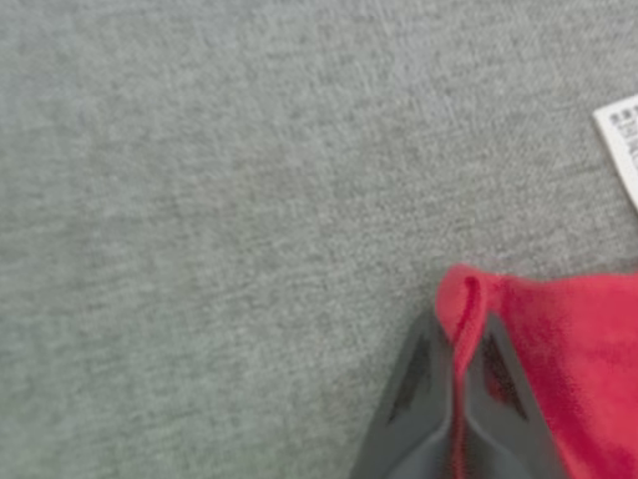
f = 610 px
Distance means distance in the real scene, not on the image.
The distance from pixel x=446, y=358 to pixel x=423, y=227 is 2.1 cm.
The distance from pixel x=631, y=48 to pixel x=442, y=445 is 7.4 cm.
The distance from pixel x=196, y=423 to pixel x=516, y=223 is 5.5 cm.
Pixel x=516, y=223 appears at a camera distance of 9.2 cm.
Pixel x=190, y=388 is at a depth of 9.2 cm.
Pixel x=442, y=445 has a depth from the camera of 7.2 cm.
